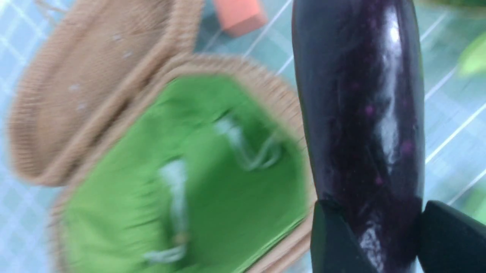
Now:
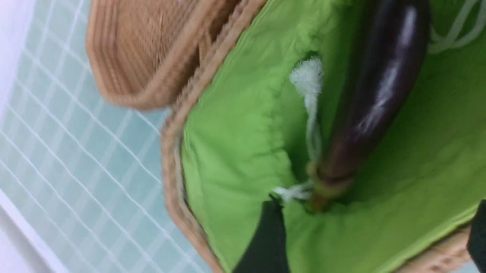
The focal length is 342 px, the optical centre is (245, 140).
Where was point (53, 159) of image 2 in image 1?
out of view
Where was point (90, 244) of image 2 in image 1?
out of view
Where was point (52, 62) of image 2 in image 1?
out of view
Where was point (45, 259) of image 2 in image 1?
out of view
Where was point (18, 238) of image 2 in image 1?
out of view
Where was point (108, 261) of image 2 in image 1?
out of view
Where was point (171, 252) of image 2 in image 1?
out of view
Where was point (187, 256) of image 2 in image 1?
out of view
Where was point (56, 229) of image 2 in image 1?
out of view
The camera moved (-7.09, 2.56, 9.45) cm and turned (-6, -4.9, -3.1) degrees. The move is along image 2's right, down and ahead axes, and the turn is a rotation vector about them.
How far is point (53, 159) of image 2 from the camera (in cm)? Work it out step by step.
Same point in image 1: out of view, so can't triangulate
Estimated depth: about 44.2 cm
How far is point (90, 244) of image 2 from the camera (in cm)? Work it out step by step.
Same point in image 1: out of view, so can't triangulate
Estimated depth: about 43.0 cm
